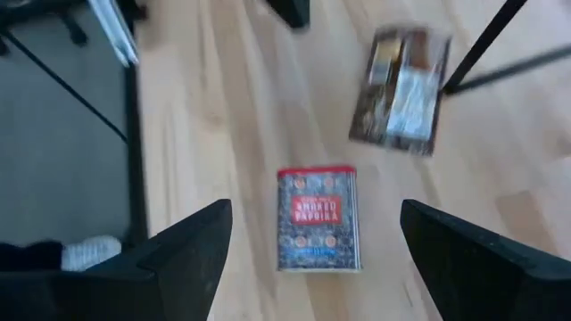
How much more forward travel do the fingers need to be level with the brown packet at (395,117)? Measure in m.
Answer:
0.182 m
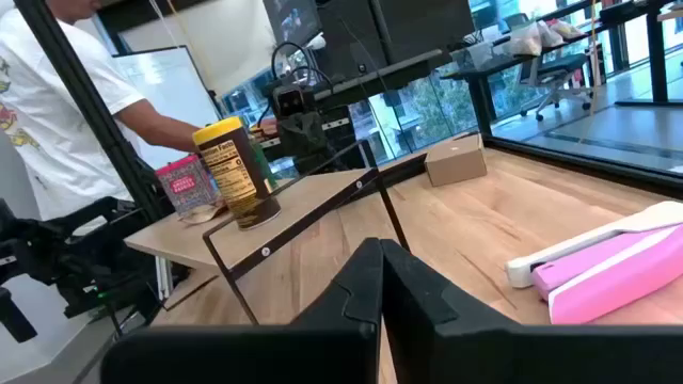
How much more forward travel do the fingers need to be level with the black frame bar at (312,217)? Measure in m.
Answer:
0.186 m
